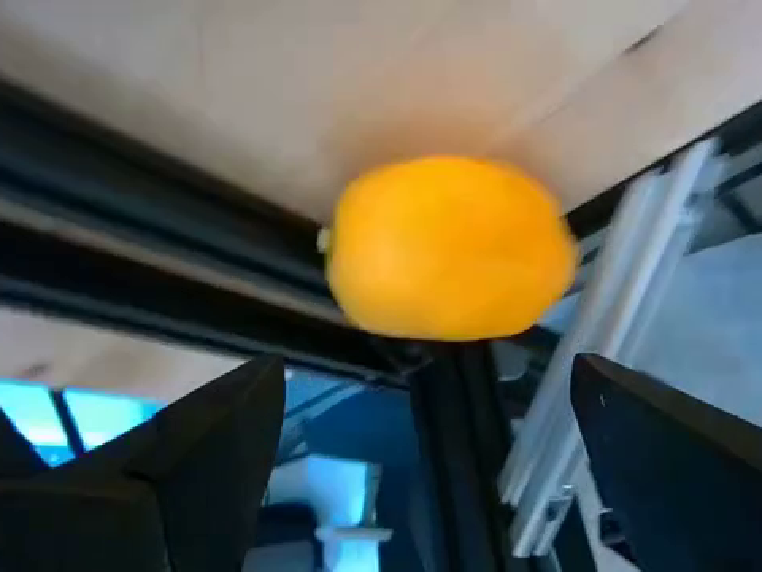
Suppose the planner flips the frame vertically. Which side, right or left, holds the black frame rail at pixel 115,207?
Left
If the photo were rotated 90 degrees clockwise, would the fruit at pixel 450,247 appear above or below the black frame rail at pixel 115,207?
Below
